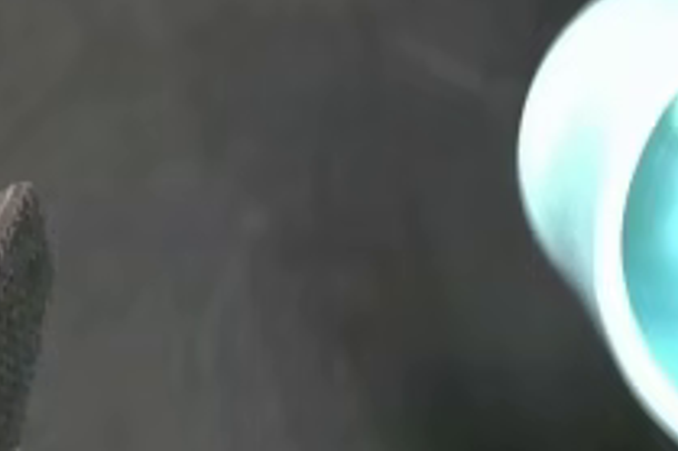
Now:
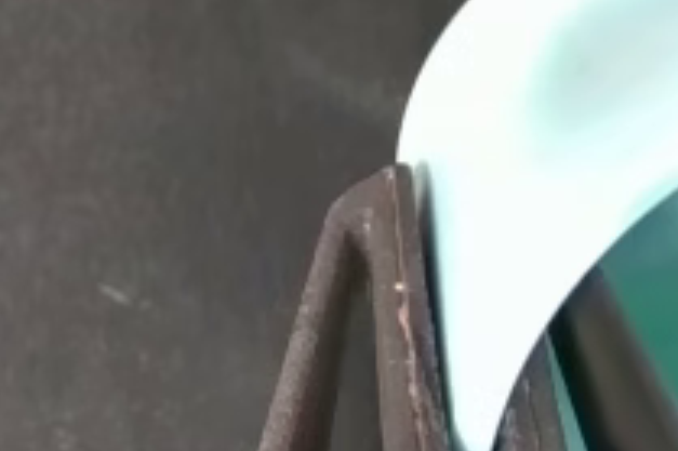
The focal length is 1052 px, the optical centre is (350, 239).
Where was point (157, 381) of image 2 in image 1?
[284, 298]
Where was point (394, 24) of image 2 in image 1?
[474, 18]
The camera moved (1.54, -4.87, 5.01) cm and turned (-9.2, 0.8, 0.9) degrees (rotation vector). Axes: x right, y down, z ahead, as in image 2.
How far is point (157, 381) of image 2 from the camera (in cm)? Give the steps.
Match in image 1: (284, 298)
Lens distortion: small
Corrected for the turn = (284, 298) rotated by (9.2, -0.8, -0.9) degrees = (269, 130)
Shift in y = 130 - 381 = -251 px
Pixels from centre = 130 - 239 = -109 px
Depth = (focal length * move down - pixels from centre * move ahead) / shift = (1052 * (-4.87) - (-109) * 5.01) / (-251) = (-5123.24 - (-546.09)) / (-251) = -4577.15 / (-251) = 18.2 cm
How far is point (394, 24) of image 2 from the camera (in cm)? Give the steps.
Match in image 1: (474, 18)
Lens distortion: small
Corrected for the turn = (474, 18) rotated by (9.2, -0.8, -0.9) degrees = (460, -168)
Shift in y = -168 - 24 = -192 px
Pixels from centre = -168 - 239 = -407 px
Depth = (focal length * move down - pixels from centre * move ahead) / shift = (1052 * (-4.87) - (-407) * 5.01) / (-192) = (-5123.24 - (-2039.07)) / (-192) = -3084.17 / (-192) = 16.1 cm
